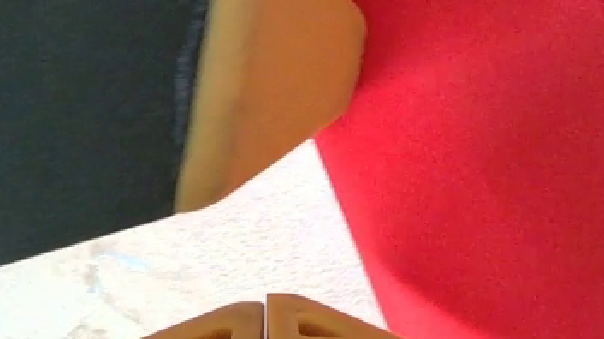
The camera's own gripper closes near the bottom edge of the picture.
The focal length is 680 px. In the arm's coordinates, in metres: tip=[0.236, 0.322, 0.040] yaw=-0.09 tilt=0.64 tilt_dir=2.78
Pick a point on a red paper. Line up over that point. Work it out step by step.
Red paper: at (558, 166)
Where the gripper would land: (364, 242)
Offset right in the picture: about 0.029 m
Offset up in the picture: about 0.022 m
Picture right, in the arm's axes = (cos(yaw), sin(yaw)) = (cos(-0.09), sin(-0.09)) = (0.996, -0.090)
Picture up, in the arm's axes = (-sin(yaw), cos(yaw)) = (0.090, 0.996)
Move = offset right * picture right + offset up * picture up = 0.029 * (0.996, -0.090) + 0.022 * (0.090, 0.996) = (0.031, 0.019) m
New position = tip + move = (0.236, 0.322) + (0.031, 0.019) = (0.267, 0.341) m
Distance to move = sqrt(0.031^2 + 0.019^2) = 0.036 m
Lined up to begin with (within 0.02 m)? 0.036 >= 0.02, so no
